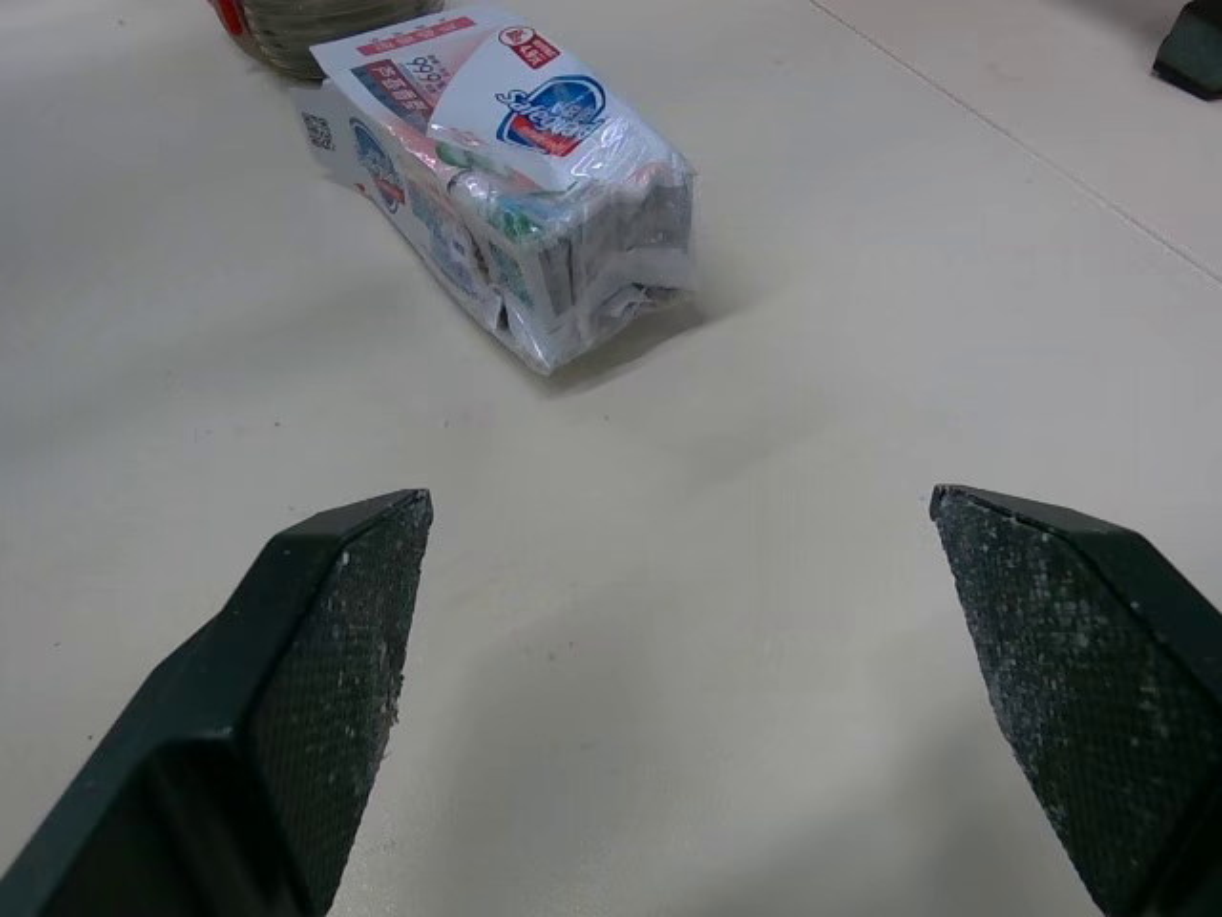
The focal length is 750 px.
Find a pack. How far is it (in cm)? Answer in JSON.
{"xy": [501, 169], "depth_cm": 16.0}
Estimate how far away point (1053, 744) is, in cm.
7.6
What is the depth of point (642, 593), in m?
0.142
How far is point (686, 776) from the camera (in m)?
0.124
